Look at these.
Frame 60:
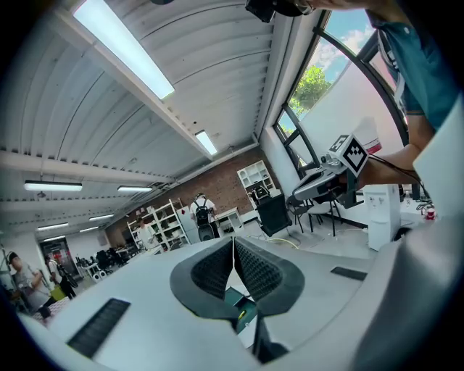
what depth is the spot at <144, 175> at 451 cm.
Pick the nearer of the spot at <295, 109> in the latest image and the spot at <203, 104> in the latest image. The spot at <203, 104> in the latest image.
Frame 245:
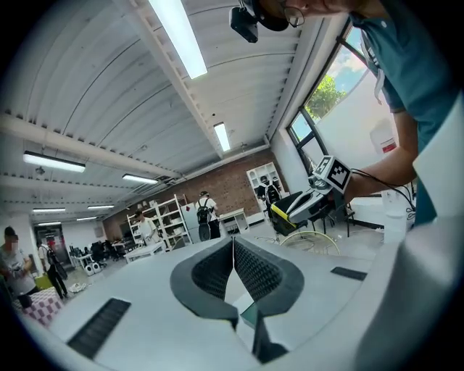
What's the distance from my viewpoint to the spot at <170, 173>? 574 cm.
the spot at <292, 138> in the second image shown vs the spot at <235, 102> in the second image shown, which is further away The spot at <292, 138> in the second image shown.
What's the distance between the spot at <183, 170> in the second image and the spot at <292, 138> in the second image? 647 cm.
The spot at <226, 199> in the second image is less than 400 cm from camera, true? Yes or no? No.
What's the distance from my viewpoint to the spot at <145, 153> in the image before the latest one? 327 cm.
